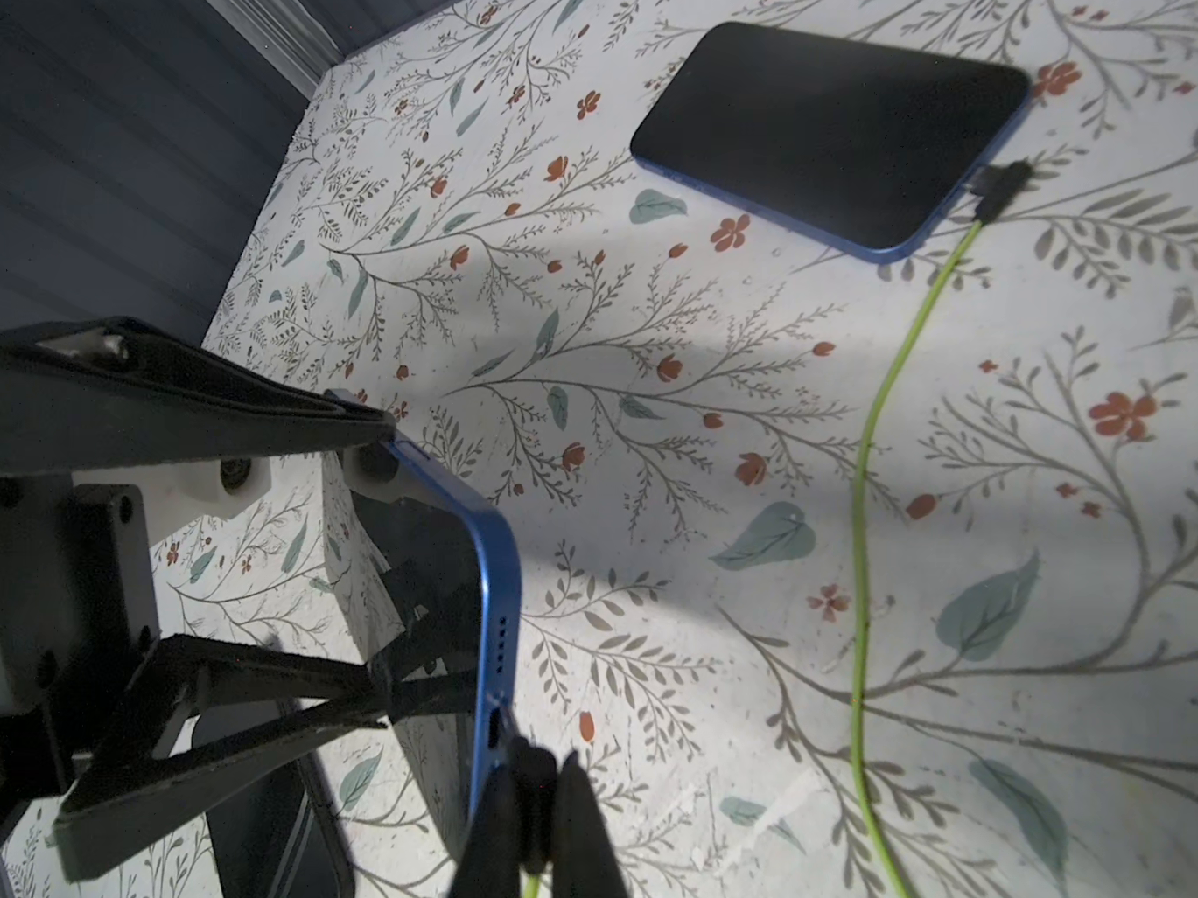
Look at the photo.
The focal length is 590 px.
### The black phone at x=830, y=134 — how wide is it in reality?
~7.8 cm.

